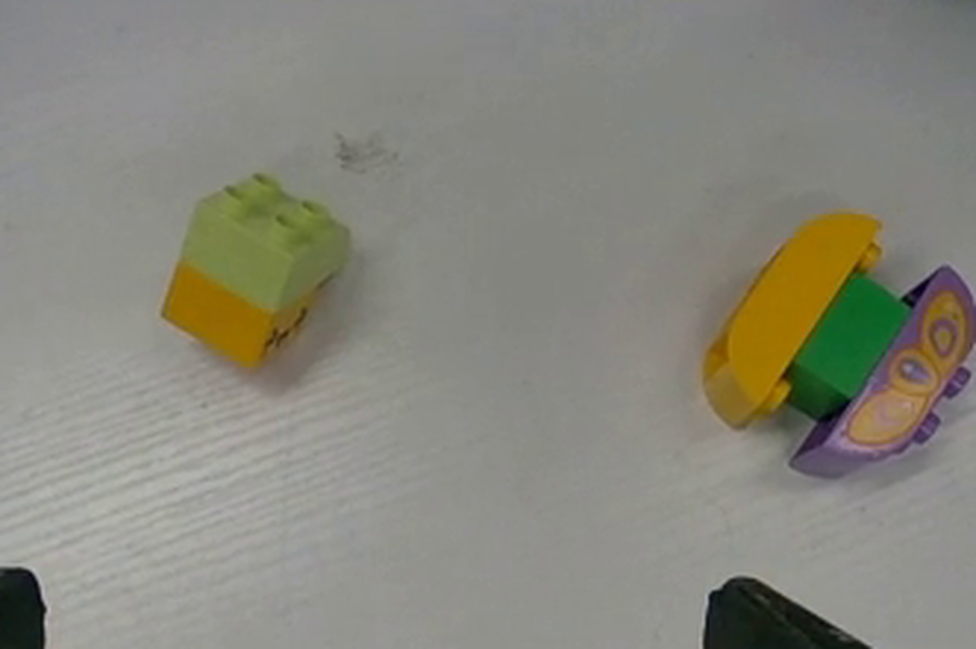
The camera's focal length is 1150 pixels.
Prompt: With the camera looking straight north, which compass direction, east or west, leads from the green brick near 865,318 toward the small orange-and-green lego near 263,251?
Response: west

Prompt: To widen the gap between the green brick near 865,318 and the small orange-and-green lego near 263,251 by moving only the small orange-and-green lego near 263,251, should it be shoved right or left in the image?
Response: left

